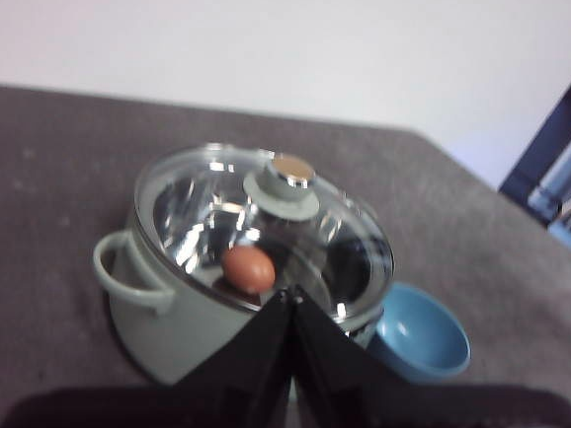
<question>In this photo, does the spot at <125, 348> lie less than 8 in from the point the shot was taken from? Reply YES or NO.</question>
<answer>NO</answer>
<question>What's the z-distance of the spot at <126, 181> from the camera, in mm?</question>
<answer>I'd say 620 mm.</answer>
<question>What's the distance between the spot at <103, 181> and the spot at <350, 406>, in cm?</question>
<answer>That's roughly 60.3 cm.</answer>
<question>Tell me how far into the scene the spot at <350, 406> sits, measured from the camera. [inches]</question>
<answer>2.4 in, roughly.</answer>
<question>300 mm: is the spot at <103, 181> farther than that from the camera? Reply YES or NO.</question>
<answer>YES</answer>
